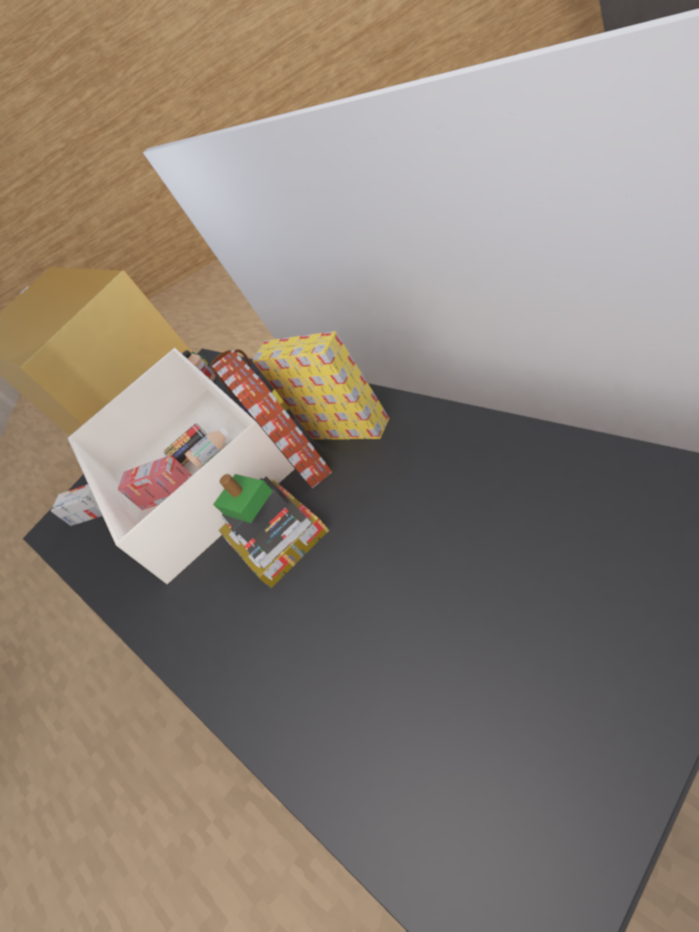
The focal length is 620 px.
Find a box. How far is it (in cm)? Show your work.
Pixel: (245, 501)
Endpoints: (229, 516), (255, 479)
Size in pixels = sqrt((255 - 229)^2 + (516 - 479)^2) = 45 px
True size ≈ 9.2 cm
Distance = focal length * true size / size in pixels = 620 * 9.2 / 45 = 126.8 cm
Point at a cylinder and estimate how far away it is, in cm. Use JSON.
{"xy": [230, 485], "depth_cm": 124.6}
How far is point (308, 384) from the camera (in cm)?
135.8
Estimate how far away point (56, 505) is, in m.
1.764
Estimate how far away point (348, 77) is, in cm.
411.7
